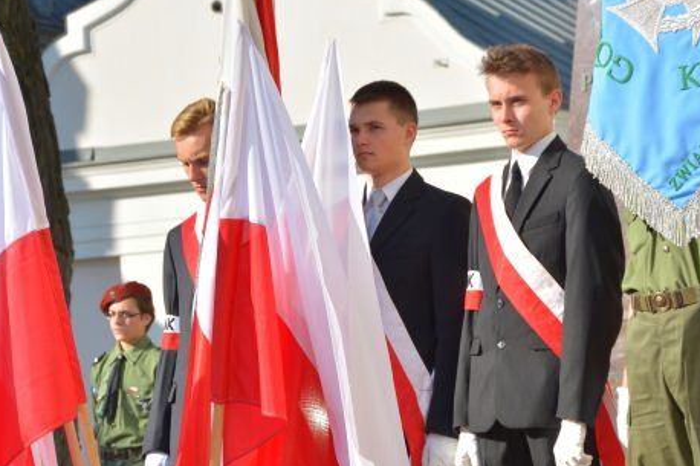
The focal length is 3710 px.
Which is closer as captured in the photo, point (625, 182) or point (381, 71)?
point (625, 182)

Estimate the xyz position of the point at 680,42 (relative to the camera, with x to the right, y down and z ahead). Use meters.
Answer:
(0.91, -0.53, 10.23)

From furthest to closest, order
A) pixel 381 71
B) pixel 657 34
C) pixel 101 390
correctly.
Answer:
pixel 381 71, pixel 101 390, pixel 657 34

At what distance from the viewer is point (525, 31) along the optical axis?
49.5 metres

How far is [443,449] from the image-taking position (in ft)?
38.7

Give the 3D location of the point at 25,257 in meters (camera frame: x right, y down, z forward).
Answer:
(-0.93, 0.07, 10.67)

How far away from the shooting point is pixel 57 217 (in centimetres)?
1947

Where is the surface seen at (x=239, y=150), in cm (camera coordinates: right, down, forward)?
(-32, -24, 1059)

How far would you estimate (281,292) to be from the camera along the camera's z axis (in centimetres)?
1057

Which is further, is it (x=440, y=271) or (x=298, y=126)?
(x=298, y=126)

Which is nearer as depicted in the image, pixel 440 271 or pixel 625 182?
pixel 625 182

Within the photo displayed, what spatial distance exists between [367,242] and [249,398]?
1.21m

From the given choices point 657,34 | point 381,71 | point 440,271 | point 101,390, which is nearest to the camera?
point 657,34

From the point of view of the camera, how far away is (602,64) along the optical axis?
1048 centimetres

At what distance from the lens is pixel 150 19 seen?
4782cm

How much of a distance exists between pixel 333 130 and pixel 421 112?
31.6 metres

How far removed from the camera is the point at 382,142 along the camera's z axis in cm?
1234

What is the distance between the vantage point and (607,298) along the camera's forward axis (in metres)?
11.1

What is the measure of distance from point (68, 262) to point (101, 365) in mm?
592

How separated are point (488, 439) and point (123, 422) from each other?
25.6 ft

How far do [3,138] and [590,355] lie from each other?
1.84 metres

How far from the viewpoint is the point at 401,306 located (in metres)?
12.3

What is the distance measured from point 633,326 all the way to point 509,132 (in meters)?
0.72
